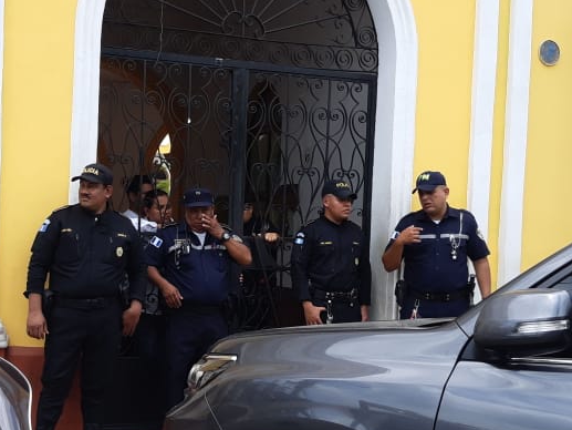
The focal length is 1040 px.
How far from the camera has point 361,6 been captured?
296 inches

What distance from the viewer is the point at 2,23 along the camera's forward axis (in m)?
6.03

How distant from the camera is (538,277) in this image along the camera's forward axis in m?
3.19

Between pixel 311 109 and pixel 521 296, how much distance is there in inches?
183

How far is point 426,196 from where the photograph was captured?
262 inches

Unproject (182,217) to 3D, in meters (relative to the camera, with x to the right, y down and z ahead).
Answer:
(-0.76, 0.02, 7.61)

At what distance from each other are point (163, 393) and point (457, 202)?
2421 mm

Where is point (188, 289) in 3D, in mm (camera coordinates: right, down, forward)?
(-601, 460, 6415)

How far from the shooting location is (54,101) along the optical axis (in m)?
6.19

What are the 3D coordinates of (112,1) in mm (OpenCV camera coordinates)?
(-1226, -1502, 7360)

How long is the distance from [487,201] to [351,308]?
130 centimetres

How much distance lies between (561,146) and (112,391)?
3629mm

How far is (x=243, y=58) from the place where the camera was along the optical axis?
23.4ft

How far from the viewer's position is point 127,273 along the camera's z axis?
20.8ft

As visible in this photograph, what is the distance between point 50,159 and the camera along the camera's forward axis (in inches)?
244

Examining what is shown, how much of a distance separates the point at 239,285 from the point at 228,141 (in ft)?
3.21

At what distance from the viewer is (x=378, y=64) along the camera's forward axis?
7.42 m

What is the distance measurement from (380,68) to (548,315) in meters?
4.73

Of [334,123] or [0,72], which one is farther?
[334,123]

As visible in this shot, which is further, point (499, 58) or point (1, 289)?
point (499, 58)

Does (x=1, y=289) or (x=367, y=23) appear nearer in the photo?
(x=1, y=289)
